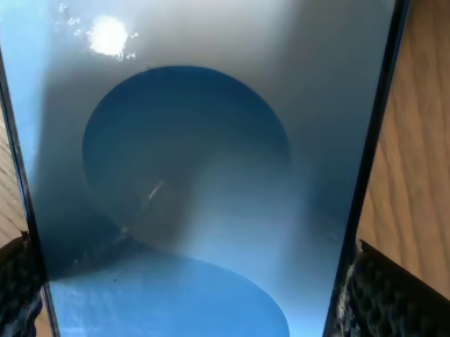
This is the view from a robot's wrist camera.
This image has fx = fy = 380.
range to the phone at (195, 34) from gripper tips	5.7 cm.
